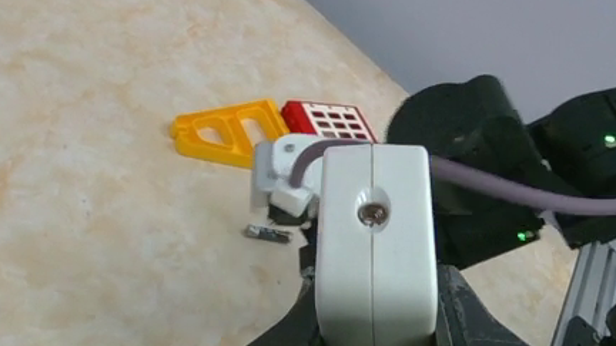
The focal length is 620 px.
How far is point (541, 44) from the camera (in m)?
0.823
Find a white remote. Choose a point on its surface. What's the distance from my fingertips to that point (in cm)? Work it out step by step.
Where the fingertips would meet: at (390, 281), depth ≈ 14.9 cm
White remote: at (378, 244), depth ≈ 10.1 cm
Ahead = object depth − fingertip depth = 10.1 − 14.9 = -4.8 cm
Right of the fingertips ≈ -0.2 cm
Down from the fingertips ≈ -1.2 cm
Total distance = √(ahead² + right² + down²) = √((-4.8)² + (-0.2)² + (-1.2)²) = 5.0 cm
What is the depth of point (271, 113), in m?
0.640
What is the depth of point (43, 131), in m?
0.485
